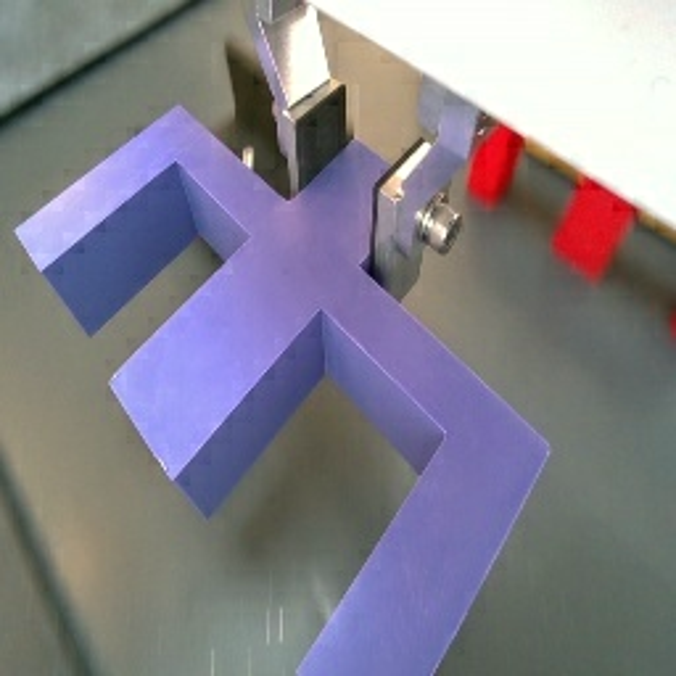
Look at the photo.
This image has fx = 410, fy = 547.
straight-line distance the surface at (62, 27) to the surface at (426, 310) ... 35.8 cm
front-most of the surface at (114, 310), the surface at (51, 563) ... the surface at (114, 310)
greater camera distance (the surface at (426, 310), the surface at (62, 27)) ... the surface at (62, 27)
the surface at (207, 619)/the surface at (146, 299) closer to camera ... the surface at (207, 619)
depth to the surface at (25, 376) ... 23.9 cm
